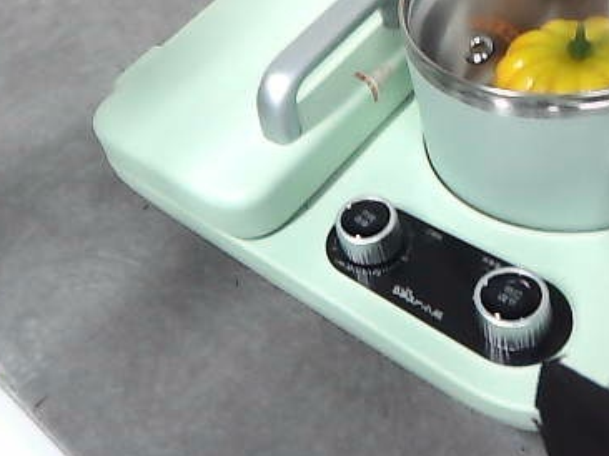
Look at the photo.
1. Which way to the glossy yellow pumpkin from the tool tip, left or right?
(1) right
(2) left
(1)
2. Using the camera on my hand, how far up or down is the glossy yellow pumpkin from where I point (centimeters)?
up: 0.9 centimetres
